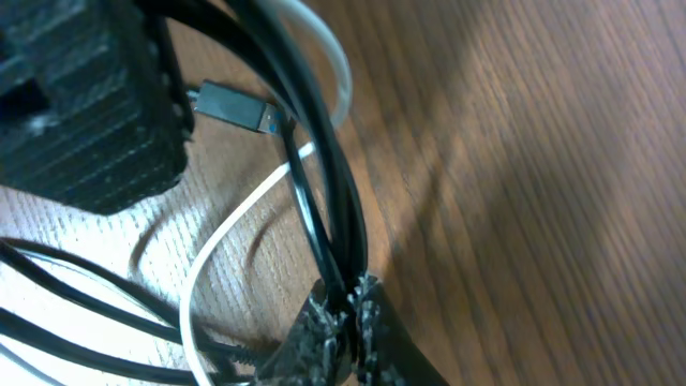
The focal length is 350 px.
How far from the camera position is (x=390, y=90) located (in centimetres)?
16.5

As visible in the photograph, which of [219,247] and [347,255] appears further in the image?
[219,247]

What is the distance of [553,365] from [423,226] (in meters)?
0.087

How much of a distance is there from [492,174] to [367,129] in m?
0.063

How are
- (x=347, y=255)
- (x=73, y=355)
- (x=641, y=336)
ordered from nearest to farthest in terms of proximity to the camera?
(x=347, y=255), (x=73, y=355), (x=641, y=336)

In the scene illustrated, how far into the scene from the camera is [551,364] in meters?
0.158

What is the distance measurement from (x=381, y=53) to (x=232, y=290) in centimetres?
12.8

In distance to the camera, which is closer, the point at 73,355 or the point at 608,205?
the point at 73,355

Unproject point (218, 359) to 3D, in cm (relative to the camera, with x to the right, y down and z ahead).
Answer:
(-5.1, 7.1, 14.5)

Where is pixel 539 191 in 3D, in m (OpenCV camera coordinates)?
(0.096, 0.000, 0.166)

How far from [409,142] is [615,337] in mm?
133

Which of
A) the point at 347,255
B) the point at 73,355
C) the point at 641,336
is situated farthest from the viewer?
the point at 641,336

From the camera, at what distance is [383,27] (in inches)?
6.61

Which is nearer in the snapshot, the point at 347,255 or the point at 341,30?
the point at 347,255

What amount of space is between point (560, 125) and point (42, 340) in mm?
250

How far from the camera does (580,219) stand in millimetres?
166

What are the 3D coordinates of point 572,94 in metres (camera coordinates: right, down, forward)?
(0.117, -0.048, 0.173)

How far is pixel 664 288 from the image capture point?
0.166 m

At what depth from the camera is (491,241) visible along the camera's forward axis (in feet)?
0.529

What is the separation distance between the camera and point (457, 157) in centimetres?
16.4

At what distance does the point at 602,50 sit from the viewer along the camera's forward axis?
0.580 feet

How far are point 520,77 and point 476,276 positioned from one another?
0.100m

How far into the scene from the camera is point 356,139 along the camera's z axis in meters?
0.161
